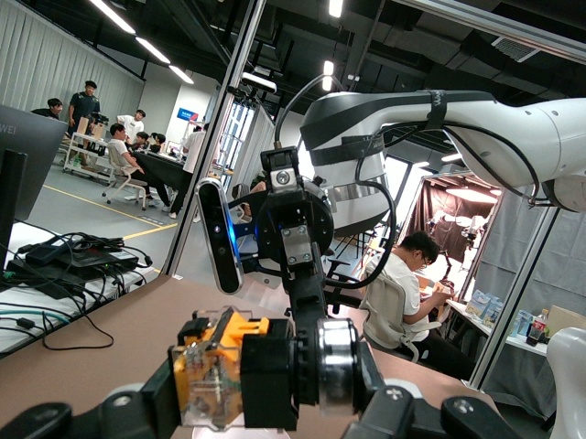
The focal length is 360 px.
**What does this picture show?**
A black gripper and a white robot arm are over a brown tabletop in a large indoor workspace, with several people sitting and standing in the background.

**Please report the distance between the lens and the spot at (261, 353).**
about 12.2 centimetres

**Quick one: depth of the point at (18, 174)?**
about 82.9 centimetres

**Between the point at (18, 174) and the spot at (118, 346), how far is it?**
about 46.9 centimetres

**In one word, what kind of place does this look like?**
Lab

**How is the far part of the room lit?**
By bright ceiling strip lights

